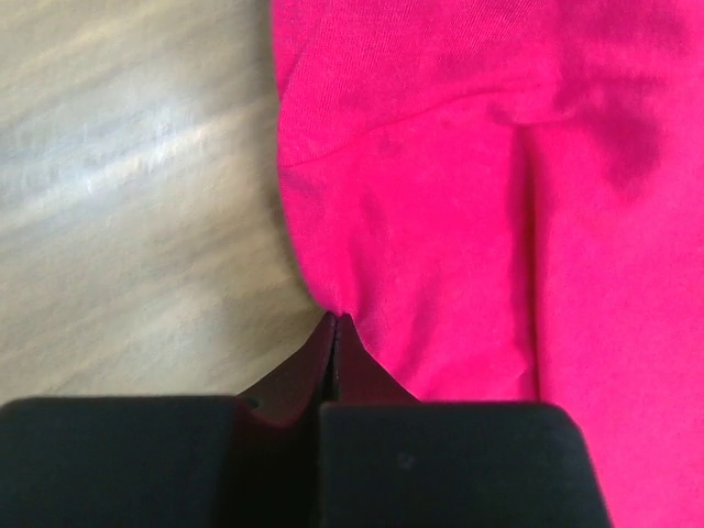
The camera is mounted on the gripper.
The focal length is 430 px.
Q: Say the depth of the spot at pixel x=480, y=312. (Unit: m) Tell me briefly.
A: From the viewpoint of this photo, the spot at pixel x=480, y=312 is 0.155 metres away.
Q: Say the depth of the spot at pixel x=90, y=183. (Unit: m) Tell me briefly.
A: From the viewpoint of this photo, the spot at pixel x=90, y=183 is 0.121 metres away.
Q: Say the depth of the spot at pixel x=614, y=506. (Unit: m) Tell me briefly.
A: From the viewpoint of this photo, the spot at pixel x=614, y=506 is 0.197 metres away.
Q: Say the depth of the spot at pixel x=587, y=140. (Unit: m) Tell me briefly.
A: From the viewpoint of this photo, the spot at pixel x=587, y=140 is 0.142 metres away.
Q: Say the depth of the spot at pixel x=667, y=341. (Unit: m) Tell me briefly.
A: From the viewpoint of this photo, the spot at pixel x=667, y=341 is 0.175 metres away.
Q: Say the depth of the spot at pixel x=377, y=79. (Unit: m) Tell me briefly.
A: From the viewpoint of this photo, the spot at pixel x=377, y=79 is 0.125 metres away.
